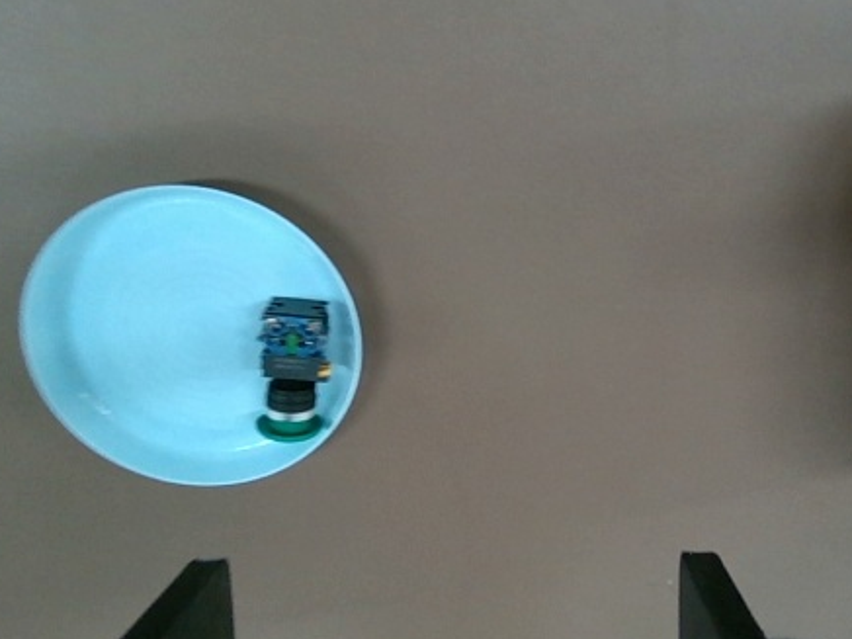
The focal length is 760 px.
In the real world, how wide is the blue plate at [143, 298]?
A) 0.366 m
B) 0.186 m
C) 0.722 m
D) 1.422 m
B
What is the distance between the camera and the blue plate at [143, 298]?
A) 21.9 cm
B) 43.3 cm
B
